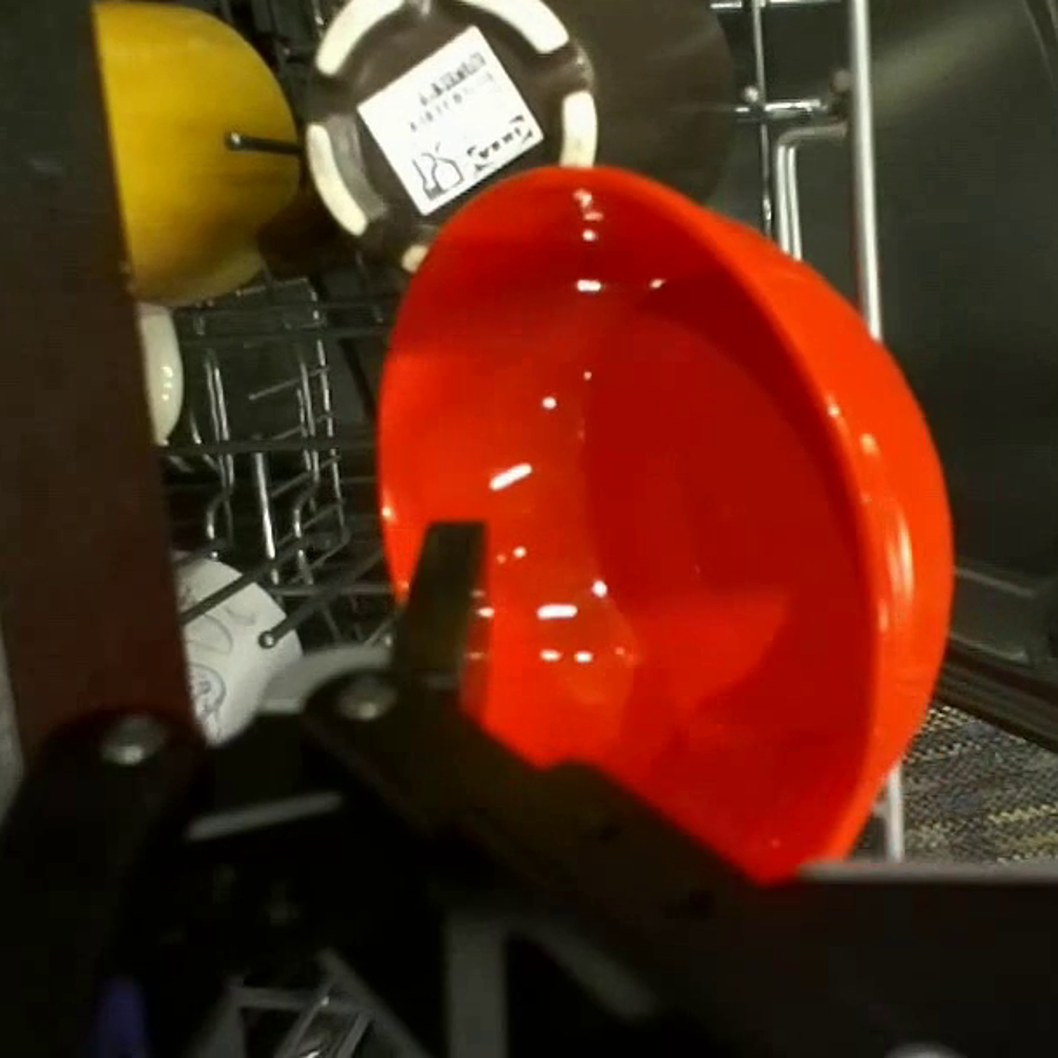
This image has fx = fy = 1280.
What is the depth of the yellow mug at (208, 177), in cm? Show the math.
Physical span ≈ 7.7 cm
Endpoints: (184, 7), (225, 293)
Span in the image = √((225 - 184)² + (293 - 7)²) = 289 px
Distance = focal length · physical span / span in the image = 1280 · 7.7 / 289 = 34.1 cm
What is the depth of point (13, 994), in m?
0.080
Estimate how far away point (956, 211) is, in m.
0.535
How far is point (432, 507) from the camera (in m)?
0.268
